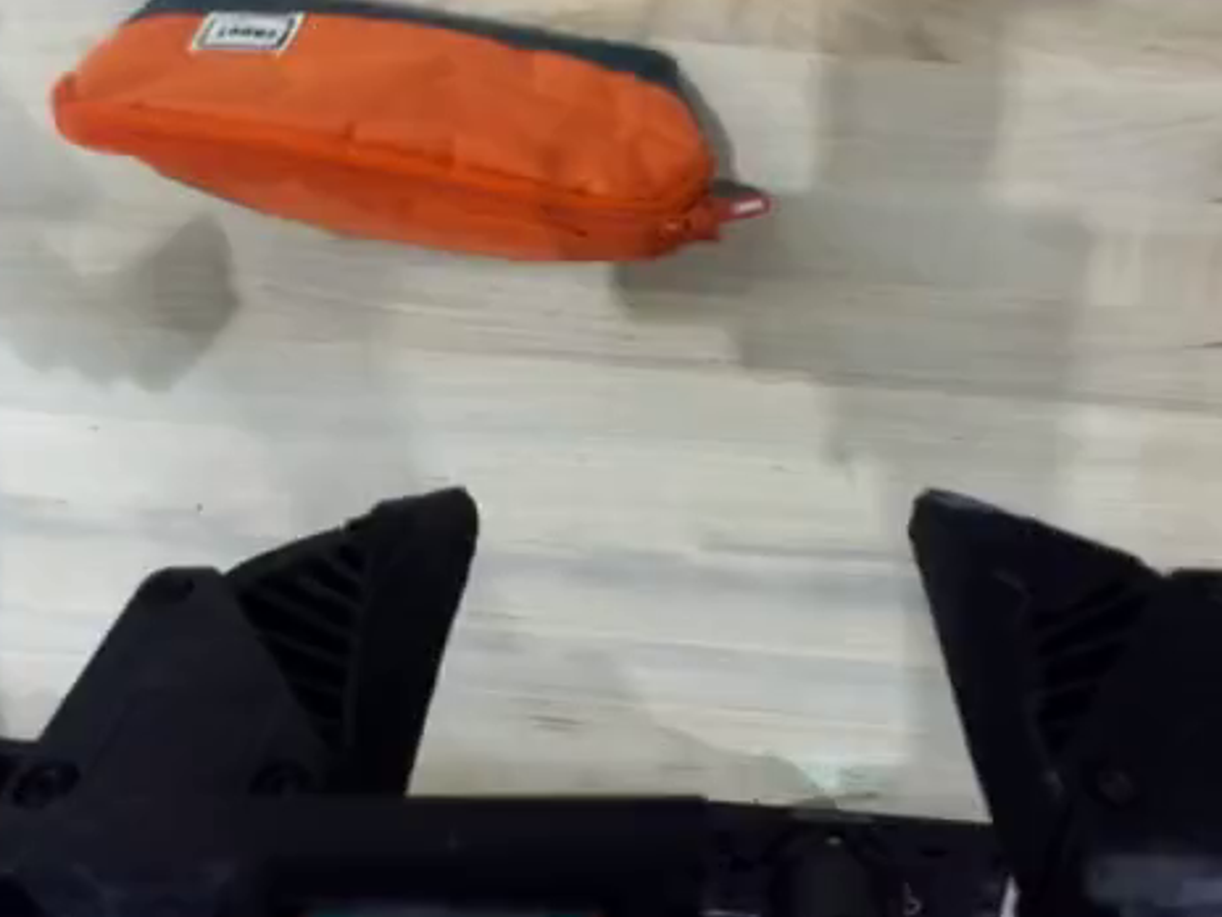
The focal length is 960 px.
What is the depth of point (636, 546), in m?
0.471
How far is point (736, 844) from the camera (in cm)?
52.6
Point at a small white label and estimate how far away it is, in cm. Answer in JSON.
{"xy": [235, 30], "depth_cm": 34.8}
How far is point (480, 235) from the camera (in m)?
0.338
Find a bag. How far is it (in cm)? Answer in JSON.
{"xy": [398, 122], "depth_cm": 31.6}
